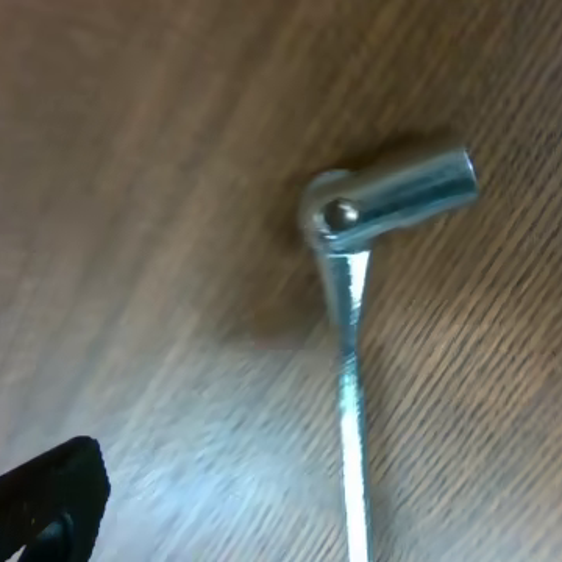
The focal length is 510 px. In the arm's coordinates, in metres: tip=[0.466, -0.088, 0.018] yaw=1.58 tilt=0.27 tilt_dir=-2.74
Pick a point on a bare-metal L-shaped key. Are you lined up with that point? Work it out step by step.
Bare-metal L-shaped key: pixel (377, 200)
Going straight down, the gripper lands at: (362, 400)
Error right in the image ≈ 0.004 m
Error up in the image ≈ 0.048 m
Image right, in the arm's axes = (cos(yaw), sin(yaw)) = (cos(1.58), sin(1.58)) = (-0.009, 1.000)
Image up, in the arm's axes = (-sin(yaw), cos(yaw)) = (-1.000, -0.009)
Move = error right × image right + error up × image up = 0.004 × (-0.009, 1.000) + 0.048 × (-1.000, -0.009) = (-0.048, 0.004) m
Target = tip + move = (0.466, -0.088) + (-0.048, 0.004) = (0.418, -0.084) m
Length of the move = √((-0.048)² + 0.004²) = 0.048 m
Lined up (within 0.02 m)? 0.048 ≥ 0.02, so no
